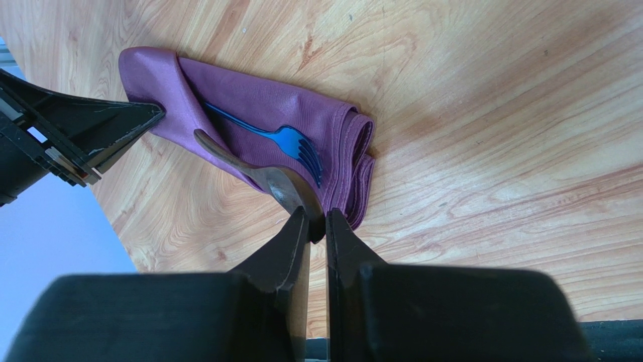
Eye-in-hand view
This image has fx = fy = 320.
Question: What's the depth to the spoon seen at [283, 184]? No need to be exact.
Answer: 0.17 metres

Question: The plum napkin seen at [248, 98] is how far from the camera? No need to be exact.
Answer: 0.24 metres

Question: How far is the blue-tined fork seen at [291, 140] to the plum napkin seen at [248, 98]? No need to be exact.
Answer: 0.05 metres

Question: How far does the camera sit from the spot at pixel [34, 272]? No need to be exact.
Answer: 0.57 metres

